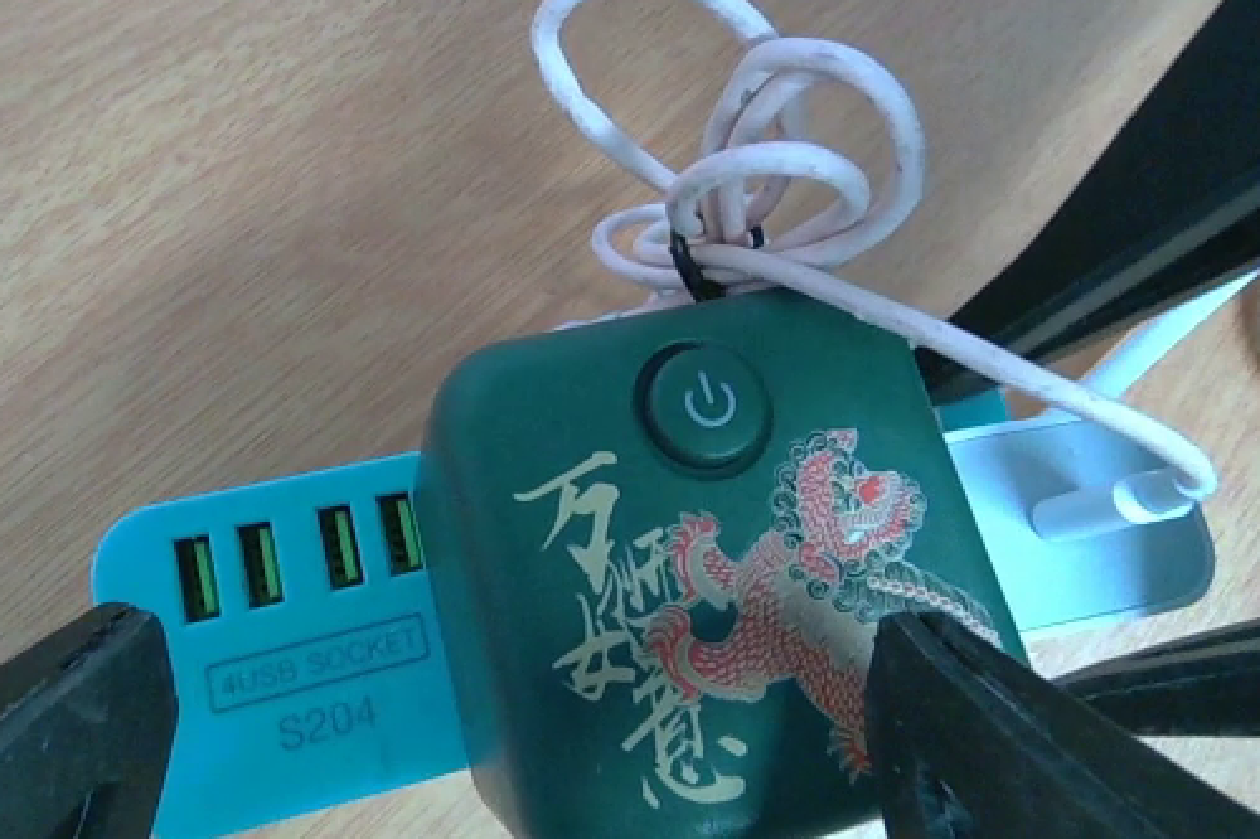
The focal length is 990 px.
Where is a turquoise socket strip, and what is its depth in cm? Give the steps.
Pixel: (288, 590)
Edges: (248, 488), (314, 811)
Apparent size = sqrt((314 - 248)**2 + (811 - 488)**2) = 330 px
True size ~ 4.8 cm
Distance from the camera = focal length * true size / apparent size = 990 * 4.8 / 330 = 14.4 cm
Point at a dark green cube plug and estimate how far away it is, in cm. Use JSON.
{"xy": [681, 507], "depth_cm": 10.2}
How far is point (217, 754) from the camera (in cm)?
14.1
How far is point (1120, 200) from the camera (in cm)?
12.2
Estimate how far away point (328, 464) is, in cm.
18.5
